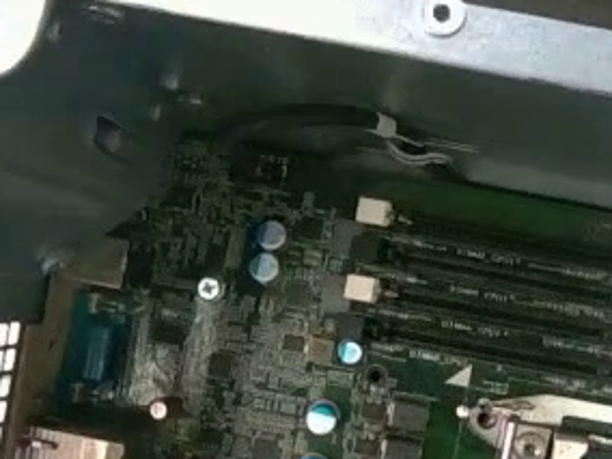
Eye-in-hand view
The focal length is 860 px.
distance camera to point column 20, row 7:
0.096 m
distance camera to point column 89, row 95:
0.144 m
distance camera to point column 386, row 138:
0.205 m
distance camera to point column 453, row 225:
0.234 m
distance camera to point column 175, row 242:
0.243 m
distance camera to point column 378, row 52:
0.093 m
